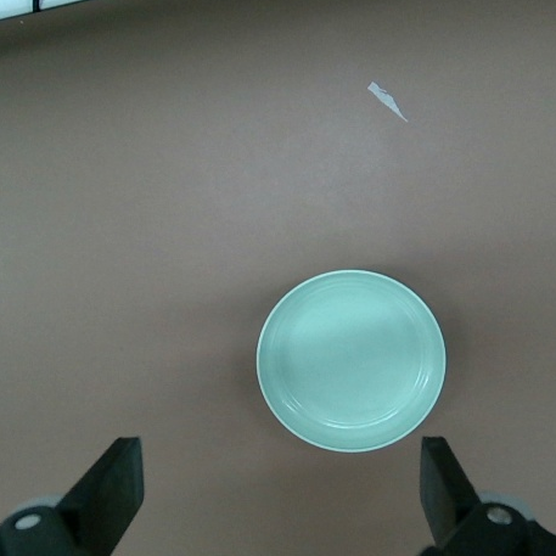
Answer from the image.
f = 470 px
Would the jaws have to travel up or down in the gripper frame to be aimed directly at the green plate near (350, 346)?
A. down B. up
A
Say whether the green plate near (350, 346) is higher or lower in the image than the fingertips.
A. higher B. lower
A
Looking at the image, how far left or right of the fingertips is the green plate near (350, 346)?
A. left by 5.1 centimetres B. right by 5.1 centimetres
B
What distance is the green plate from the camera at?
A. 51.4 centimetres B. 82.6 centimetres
A
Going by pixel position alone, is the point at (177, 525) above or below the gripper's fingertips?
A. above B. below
B
